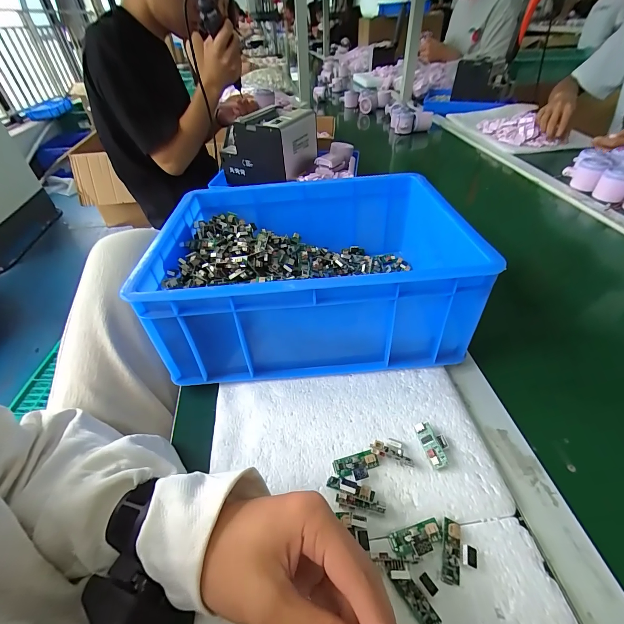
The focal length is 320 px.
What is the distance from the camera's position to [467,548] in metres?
0.231

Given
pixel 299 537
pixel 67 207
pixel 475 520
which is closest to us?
pixel 299 537

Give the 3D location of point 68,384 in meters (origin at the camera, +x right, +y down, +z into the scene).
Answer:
(-0.261, 0.078, 0.345)

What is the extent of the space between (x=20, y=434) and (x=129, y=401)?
0.328ft

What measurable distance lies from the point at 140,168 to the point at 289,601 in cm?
94.3

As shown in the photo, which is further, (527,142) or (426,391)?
(527,142)

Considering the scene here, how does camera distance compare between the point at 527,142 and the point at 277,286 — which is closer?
the point at 277,286

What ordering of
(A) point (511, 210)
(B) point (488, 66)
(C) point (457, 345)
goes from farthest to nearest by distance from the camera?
(A) point (511, 210), (B) point (488, 66), (C) point (457, 345)

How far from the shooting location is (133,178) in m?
0.855

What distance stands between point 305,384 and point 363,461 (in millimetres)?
100

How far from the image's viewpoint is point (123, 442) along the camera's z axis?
0.272 metres

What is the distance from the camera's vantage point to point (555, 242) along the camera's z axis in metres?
1.213

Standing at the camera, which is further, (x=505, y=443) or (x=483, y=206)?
(x=483, y=206)

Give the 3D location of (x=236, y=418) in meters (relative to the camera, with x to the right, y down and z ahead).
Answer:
(-0.076, 0.108, 0.325)

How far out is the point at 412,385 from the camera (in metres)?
0.341

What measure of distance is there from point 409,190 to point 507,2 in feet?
5.559

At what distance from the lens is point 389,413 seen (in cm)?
31.9

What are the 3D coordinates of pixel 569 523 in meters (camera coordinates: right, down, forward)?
(0.205, 0.169, 0.255)

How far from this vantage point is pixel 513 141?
870 millimetres

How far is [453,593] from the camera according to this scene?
222mm

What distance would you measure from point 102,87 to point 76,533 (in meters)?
0.845

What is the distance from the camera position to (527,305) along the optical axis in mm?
1291

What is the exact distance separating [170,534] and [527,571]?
24.5cm
